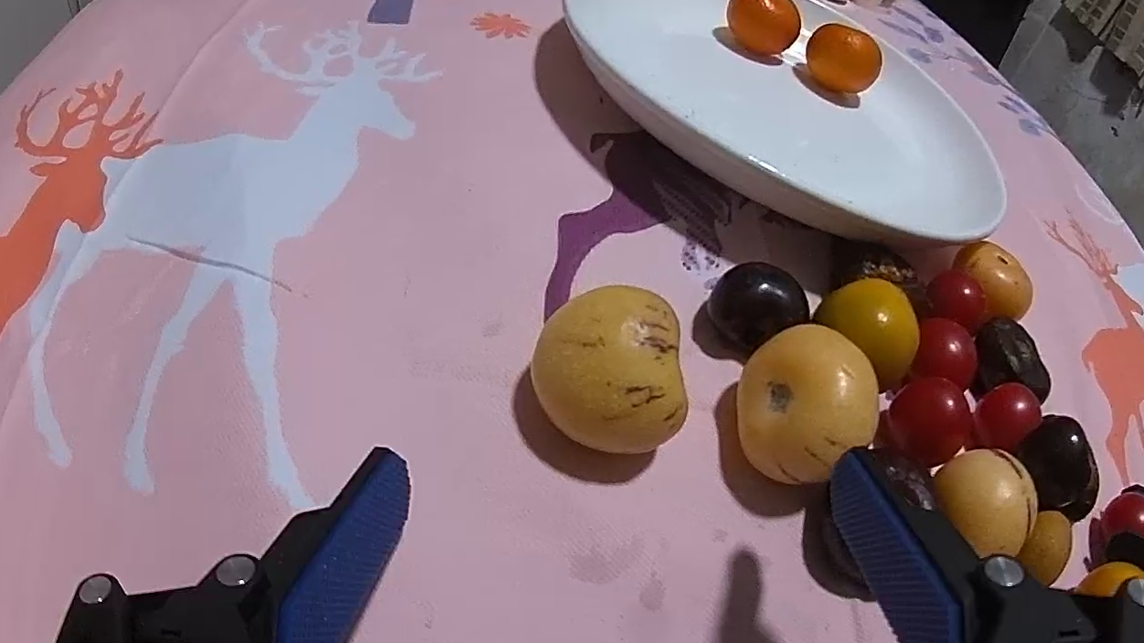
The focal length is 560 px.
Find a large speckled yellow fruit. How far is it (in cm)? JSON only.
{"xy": [612, 367], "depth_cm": 12.4}
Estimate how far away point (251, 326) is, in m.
0.135
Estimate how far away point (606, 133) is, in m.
0.230
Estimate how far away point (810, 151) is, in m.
0.256
